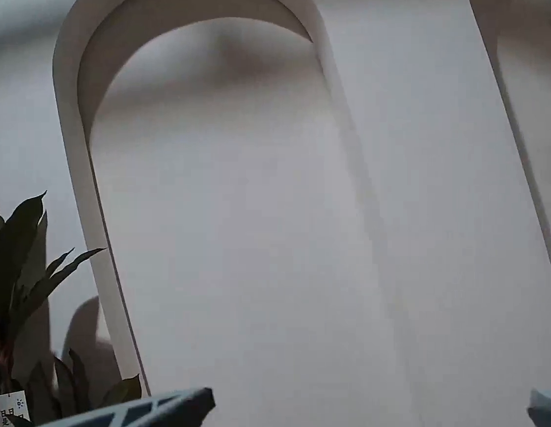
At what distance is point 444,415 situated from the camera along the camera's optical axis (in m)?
1.285

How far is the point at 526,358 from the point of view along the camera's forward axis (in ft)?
4.306

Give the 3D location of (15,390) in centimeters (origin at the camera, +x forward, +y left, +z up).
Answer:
(113.2, 62.5, -40.5)

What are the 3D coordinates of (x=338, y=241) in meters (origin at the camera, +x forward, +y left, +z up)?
(1.544, -0.192, -0.085)

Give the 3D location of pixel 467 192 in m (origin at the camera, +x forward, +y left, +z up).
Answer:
(1.396, -0.576, 0.075)

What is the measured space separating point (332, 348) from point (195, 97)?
918 mm

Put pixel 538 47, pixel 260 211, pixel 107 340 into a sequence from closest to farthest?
pixel 107 340 → pixel 260 211 → pixel 538 47

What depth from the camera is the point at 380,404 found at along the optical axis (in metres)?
1.459

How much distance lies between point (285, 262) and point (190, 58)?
0.730 meters

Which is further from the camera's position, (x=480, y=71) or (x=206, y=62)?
(x=206, y=62)

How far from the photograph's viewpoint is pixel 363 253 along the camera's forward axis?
5.049ft

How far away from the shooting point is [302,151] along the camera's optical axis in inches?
62.71

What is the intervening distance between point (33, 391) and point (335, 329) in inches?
33.22

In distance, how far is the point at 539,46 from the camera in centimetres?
169.5

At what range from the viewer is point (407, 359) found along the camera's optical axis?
1438 millimetres

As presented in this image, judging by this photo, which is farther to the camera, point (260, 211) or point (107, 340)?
point (260, 211)

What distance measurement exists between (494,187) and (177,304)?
1.048 m

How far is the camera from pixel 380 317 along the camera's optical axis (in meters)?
1.505

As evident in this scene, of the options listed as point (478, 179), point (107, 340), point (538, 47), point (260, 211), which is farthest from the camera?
point (538, 47)

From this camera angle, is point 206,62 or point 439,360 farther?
point 206,62

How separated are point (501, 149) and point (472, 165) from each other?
0.120 meters

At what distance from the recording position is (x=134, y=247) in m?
1.539

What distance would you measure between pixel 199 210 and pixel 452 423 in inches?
39.92
